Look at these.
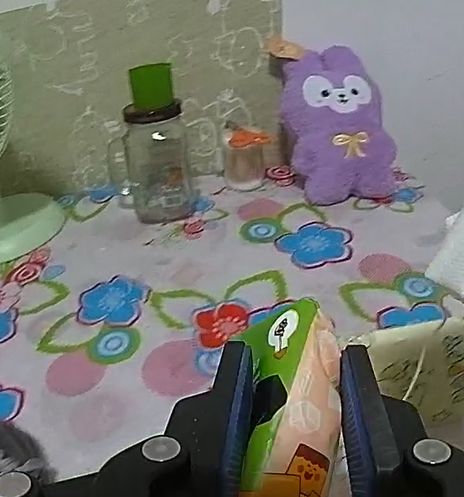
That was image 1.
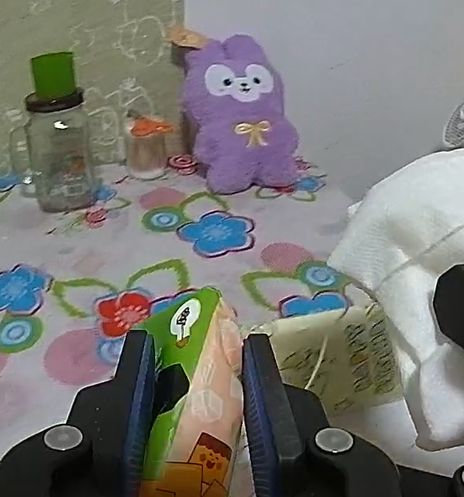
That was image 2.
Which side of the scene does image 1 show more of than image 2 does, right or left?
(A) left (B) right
A

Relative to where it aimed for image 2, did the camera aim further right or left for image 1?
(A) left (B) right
A

